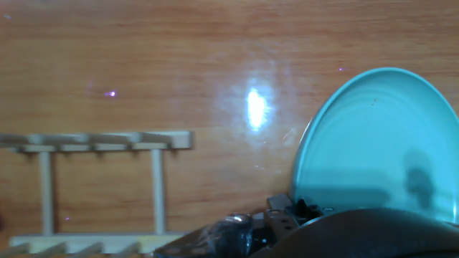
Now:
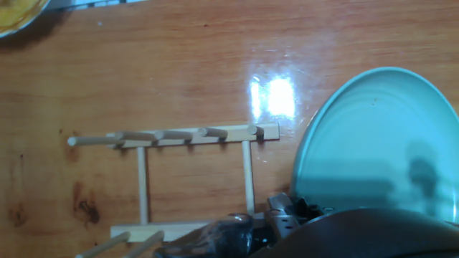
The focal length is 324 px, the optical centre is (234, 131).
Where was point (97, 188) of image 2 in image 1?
[1, 195]
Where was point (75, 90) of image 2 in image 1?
out of view
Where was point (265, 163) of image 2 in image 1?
[178, 173]
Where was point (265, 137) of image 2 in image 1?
[175, 145]
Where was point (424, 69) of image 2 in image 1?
[341, 80]
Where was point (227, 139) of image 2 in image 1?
[136, 147]
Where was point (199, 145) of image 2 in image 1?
[108, 152]
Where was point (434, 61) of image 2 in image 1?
[352, 73]
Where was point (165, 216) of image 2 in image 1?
[71, 226]
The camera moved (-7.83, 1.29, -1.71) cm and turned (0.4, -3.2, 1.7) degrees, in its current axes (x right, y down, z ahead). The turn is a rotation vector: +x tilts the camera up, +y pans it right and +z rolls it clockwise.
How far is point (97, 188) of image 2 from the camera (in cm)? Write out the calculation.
In image 1: (1, 195)
Lens distortion: small
With the camera's turn undone = (1, 195) rotated by (-0.4, 3.2, -1.7) degrees = (29, 201)
Disparity in x = 29 - 97 = -68 px
Pixels from centre = 29 - 234 = -205 px
Depth = (focal length * move right - pixels from centre * move ahead) / disparity = (324 * (-7.83) - (-205) * (-1.71)) / (-68) = (-2536.92 - 350.55) / (-68) = -2887.47 / (-68) = 42.5 cm
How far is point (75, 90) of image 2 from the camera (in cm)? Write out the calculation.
In image 1: out of view, so can't triangulate
Depth ≈ 42.7 cm
